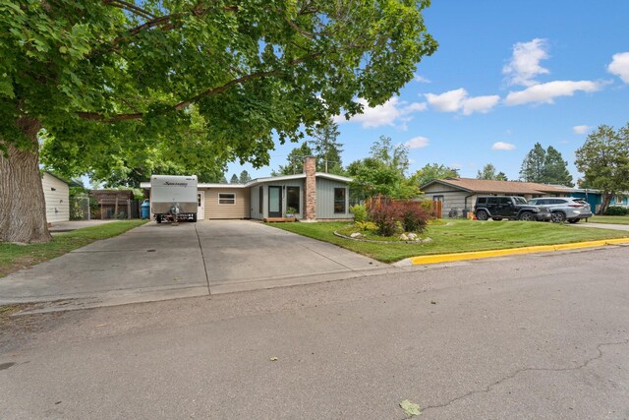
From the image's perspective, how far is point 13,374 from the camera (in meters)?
2.66

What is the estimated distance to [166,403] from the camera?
2.27m

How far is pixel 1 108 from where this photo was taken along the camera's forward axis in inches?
227

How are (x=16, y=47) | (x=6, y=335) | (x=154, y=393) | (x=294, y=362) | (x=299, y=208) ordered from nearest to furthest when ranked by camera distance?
1. (x=154, y=393)
2. (x=294, y=362)
3. (x=6, y=335)
4. (x=16, y=47)
5. (x=299, y=208)

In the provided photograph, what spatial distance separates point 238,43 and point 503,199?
63.9ft

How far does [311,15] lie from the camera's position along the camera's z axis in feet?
29.2

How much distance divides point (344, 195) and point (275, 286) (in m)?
16.4

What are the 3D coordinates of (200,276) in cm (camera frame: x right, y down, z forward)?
(-221, 130, 608)

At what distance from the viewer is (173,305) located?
4516 millimetres

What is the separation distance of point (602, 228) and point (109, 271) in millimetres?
18200

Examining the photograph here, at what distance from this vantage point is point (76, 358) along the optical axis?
9.67ft

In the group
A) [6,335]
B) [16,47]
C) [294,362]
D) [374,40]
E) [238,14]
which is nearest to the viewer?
[294,362]

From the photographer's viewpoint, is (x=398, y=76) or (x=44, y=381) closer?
(x=44, y=381)

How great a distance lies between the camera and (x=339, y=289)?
17.3 ft

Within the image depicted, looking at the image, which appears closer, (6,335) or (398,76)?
(6,335)

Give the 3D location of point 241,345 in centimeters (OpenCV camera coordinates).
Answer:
(-75, 138, 319)

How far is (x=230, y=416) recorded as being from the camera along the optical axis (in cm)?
213

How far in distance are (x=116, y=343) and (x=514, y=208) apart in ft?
71.4

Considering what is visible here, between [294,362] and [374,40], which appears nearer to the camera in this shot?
[294,362]

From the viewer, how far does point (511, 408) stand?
222cm

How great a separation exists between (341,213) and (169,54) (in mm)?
16456

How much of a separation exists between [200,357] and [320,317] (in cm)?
156

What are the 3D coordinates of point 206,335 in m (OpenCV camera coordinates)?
(-1.19, 1.39, 3.45)
